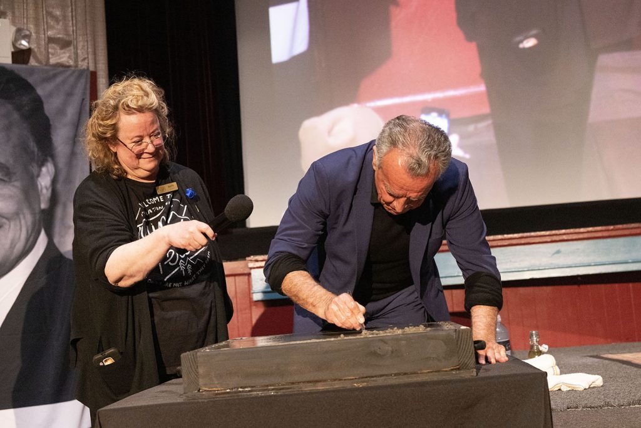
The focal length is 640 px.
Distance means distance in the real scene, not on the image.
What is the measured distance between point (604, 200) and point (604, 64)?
95 cm

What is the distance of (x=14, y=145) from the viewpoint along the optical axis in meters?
3.31

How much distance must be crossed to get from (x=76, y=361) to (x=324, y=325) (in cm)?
78

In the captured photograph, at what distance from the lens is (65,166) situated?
135 inches

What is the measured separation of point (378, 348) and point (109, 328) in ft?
3.22

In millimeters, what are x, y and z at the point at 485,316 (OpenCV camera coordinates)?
(478, 297, 1856)

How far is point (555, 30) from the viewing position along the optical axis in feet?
14.5

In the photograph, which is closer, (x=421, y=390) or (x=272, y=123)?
(x=421, y=390)

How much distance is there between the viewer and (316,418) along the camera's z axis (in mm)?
1268

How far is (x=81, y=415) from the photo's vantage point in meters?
3.31

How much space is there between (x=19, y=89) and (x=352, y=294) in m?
2.31

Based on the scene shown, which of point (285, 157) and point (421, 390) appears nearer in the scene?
point (421, 390)

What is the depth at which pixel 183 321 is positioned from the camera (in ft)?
6.56

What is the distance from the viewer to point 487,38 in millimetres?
4465

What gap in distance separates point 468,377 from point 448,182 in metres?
0.87

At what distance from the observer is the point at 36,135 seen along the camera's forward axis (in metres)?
3.36

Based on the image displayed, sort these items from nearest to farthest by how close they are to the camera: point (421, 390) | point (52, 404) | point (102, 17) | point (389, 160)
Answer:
point (421, 390) < point (389, 160) < point (52, 404) < point (102, 17)

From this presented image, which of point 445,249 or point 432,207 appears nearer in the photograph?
point 432,207

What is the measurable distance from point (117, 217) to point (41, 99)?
1.78 metres

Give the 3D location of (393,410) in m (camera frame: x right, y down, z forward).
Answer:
(0.14, 0.39, 1.27)

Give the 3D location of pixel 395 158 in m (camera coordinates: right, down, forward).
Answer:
(0.21, -0.15, 1.76)

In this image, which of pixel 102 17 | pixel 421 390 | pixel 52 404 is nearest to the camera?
pixel 421 390

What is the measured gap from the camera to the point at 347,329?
199 centimetres
